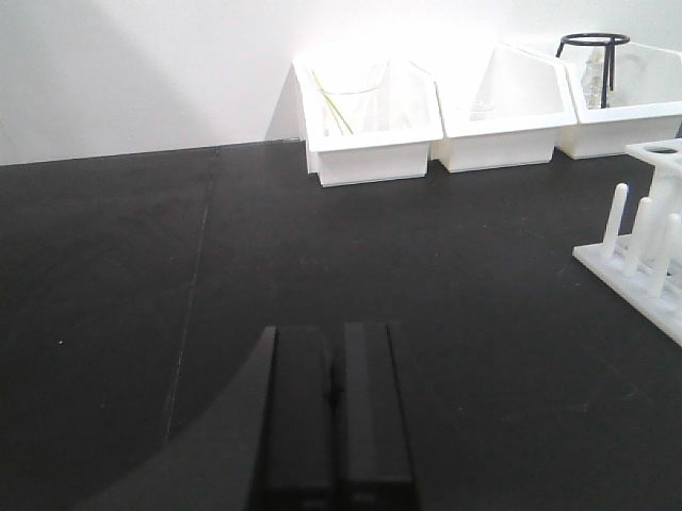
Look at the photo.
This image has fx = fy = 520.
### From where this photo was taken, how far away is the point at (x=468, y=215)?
21.2 inches or so.

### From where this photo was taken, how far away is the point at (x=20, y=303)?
17.5 inches or so.

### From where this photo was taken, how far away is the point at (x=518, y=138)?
24.5 inches or so.

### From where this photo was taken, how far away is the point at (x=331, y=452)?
3.1 inches or so.

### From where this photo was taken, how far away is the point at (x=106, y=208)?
24.0 inches or so.

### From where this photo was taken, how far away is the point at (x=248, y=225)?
21.7 inches or so.

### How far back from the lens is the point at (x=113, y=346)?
Looks like 15.3 inches.

